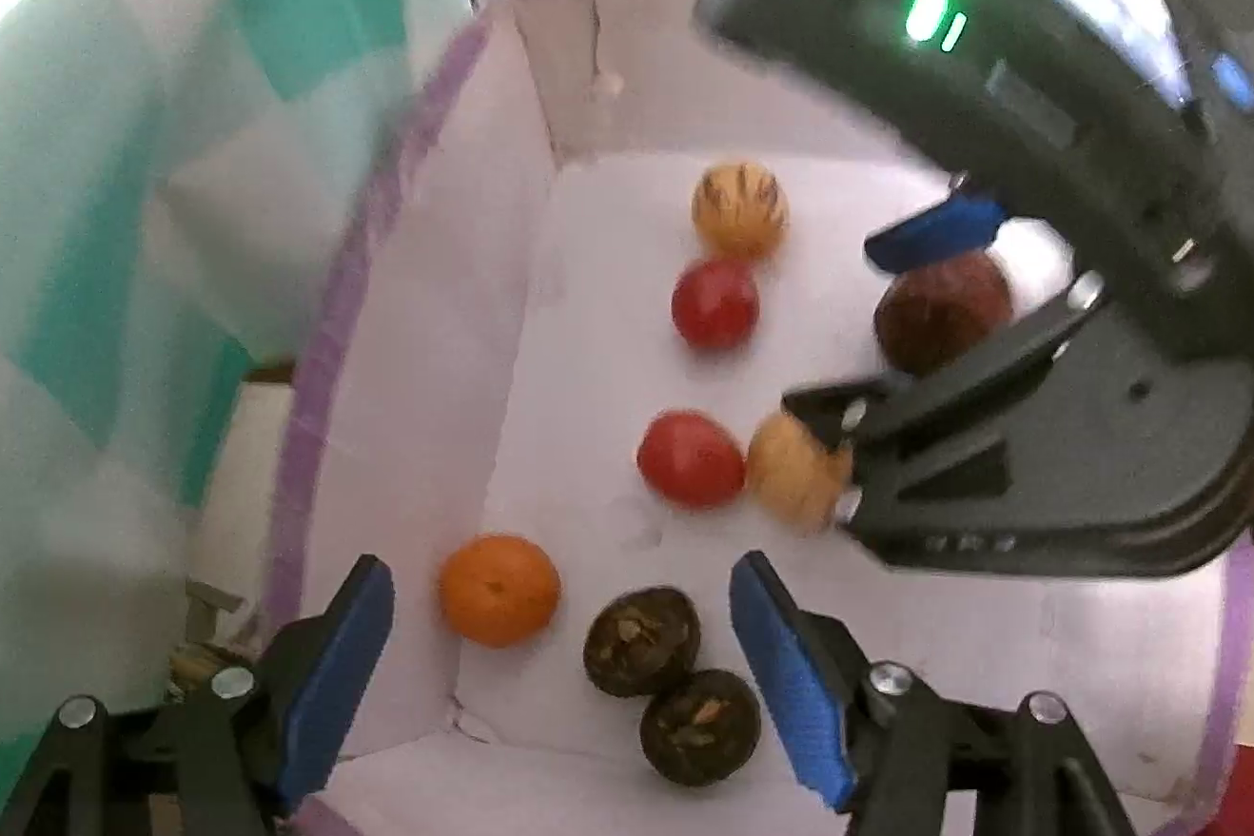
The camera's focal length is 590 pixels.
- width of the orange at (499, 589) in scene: 4 centimeters
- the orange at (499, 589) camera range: 19 centimeters
